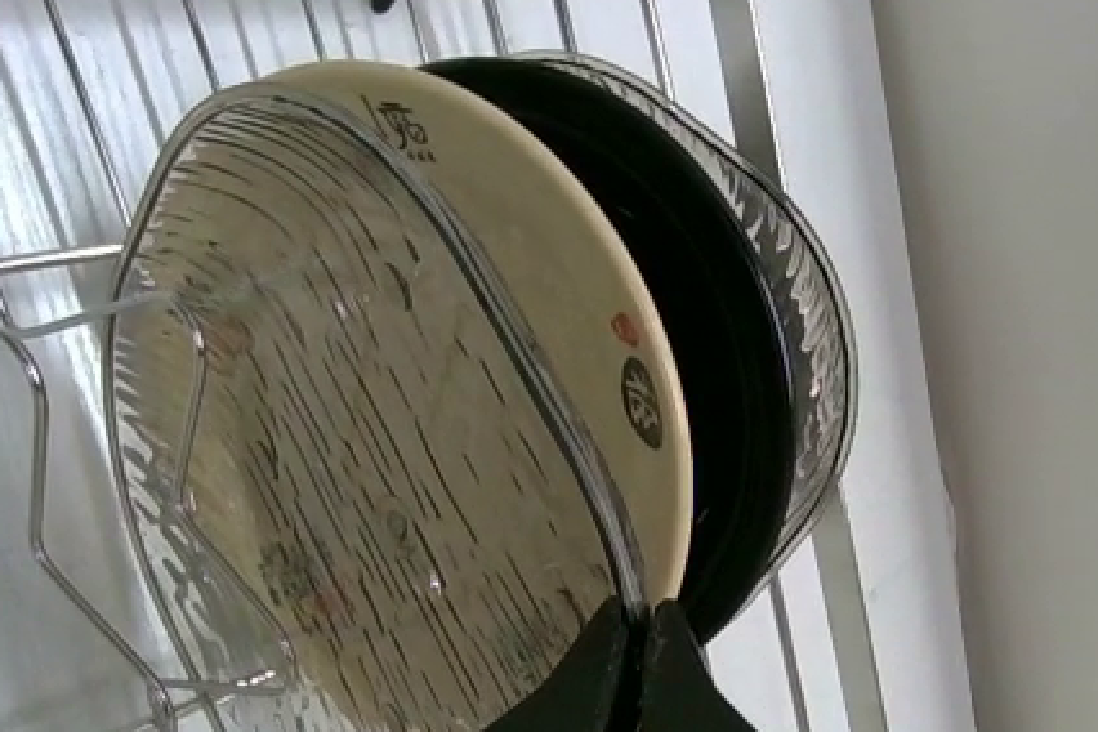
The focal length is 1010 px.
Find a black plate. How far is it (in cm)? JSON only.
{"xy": [679, 228], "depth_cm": 19.9}
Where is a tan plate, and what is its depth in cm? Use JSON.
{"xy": [570, 277], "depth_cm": 17.7}
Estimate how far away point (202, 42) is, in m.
0.264
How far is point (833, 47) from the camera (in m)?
0.436
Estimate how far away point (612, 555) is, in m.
0.155
